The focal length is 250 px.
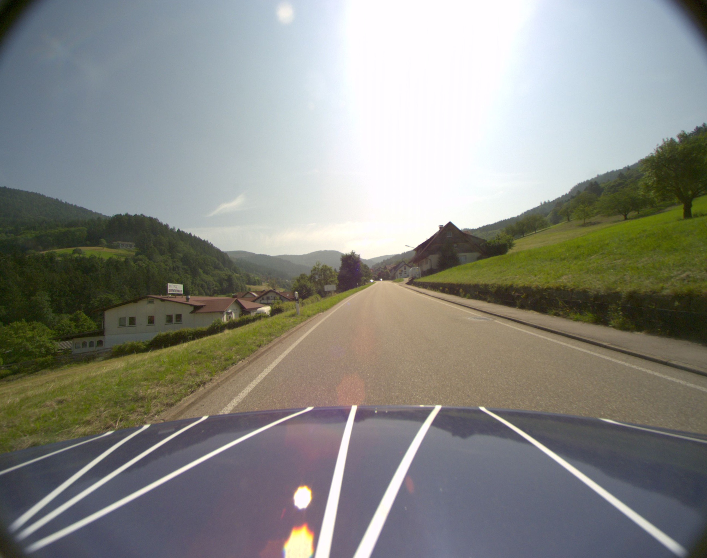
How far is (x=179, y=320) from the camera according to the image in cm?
4031

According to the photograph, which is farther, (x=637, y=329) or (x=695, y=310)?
(x=637, y=329)

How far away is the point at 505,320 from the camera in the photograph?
8.71m

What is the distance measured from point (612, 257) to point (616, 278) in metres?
1.93

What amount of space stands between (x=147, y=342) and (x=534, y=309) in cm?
3876

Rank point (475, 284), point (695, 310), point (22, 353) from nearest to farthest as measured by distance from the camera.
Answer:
point (695, 310)
point (475, 284)
point (22, 353)

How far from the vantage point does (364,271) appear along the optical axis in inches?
2704

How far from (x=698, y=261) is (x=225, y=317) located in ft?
144

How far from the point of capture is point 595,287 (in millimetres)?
7191

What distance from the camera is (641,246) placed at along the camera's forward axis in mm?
7767

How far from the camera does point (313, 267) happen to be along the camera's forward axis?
51298 millimetres

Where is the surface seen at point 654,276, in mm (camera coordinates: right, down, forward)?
(7256, -127, 6016)

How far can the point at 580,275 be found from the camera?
820 centimetres

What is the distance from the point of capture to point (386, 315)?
443 inches

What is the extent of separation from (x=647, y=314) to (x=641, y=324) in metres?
0.27

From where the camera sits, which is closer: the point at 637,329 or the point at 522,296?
the point at 637,329

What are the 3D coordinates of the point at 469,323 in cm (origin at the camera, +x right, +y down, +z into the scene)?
(406, 148, 881)

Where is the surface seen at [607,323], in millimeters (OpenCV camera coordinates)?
(6531, 1069, 6410)

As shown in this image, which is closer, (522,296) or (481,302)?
(522,296)

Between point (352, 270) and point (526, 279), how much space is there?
6161cm

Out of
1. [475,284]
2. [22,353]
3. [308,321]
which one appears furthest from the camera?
[22,353]

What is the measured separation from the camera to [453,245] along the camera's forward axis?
5124 cm

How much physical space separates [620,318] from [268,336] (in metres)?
8.98
